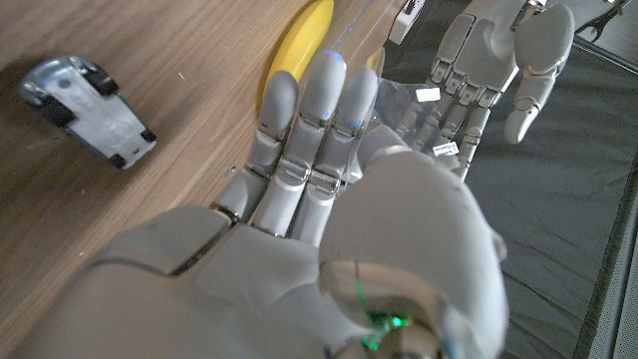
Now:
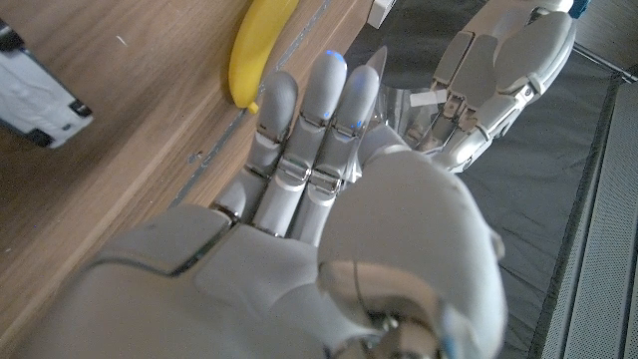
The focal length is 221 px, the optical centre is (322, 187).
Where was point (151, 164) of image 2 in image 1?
[193, 178]
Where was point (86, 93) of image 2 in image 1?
[151, 121]
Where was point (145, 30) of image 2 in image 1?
[199, 66]
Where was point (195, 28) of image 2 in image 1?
[239, 60]
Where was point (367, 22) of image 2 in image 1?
[388, 38]
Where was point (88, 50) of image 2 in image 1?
[156, 86]
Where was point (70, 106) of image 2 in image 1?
[141, 134]
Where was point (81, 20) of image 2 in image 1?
[154, 63]
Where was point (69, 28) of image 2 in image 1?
[145, 70]
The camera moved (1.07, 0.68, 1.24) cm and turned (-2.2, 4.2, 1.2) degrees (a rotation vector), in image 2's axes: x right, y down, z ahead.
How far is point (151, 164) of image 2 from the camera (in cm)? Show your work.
In image 1: (193, 178)
Lens distortion: small
Corrected for the turn = (193, 178) rotated by (2.2, -4.2, -1.2) degrees = (170, 172)
Shift in x = 170 - 151 = 19 px
Pixels from centre = 170 - 322 = -152 px
Depth = (focal length * move right - pixels from centre * move ahead) / shift = (221 * 1.07 - (-152) * 1.24) / 19 = (236.47 - (-188.48)) / 19 = 424.95 / 19 = 22.4 cm
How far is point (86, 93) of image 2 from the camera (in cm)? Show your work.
In image 1: (151, 121)
Lens distortion: small, but non-square pixels can throw off triangulation
Depth by eye ≈ 14.4 cm
